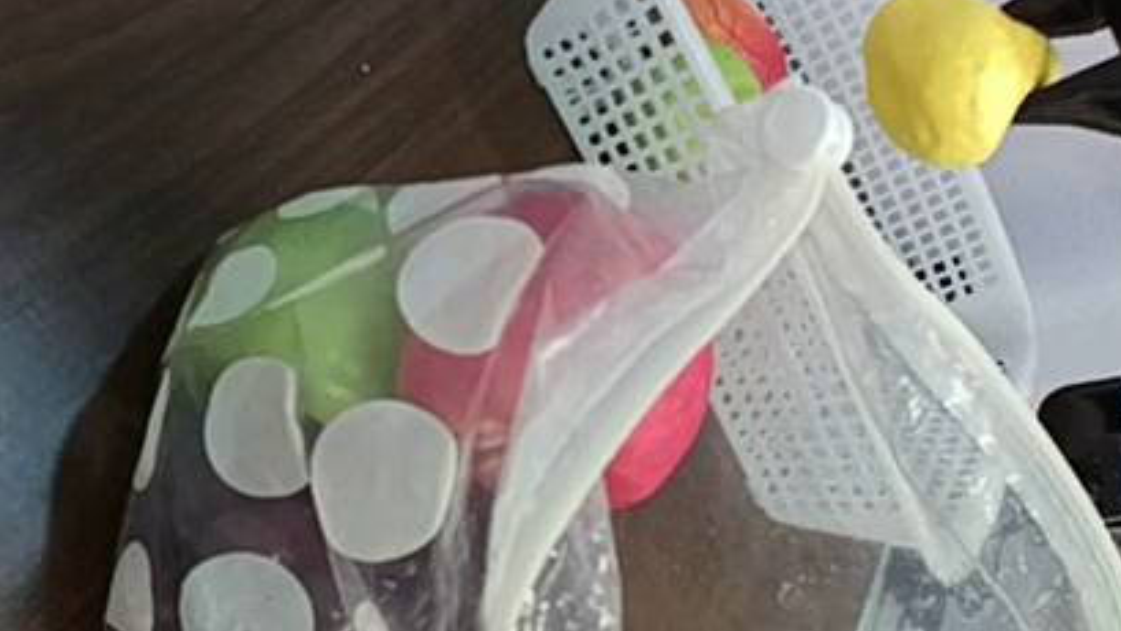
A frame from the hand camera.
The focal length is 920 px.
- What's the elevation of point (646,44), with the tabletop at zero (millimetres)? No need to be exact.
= 79
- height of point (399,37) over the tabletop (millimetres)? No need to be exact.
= 0
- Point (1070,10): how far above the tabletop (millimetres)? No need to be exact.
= 221
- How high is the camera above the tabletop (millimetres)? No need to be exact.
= 269
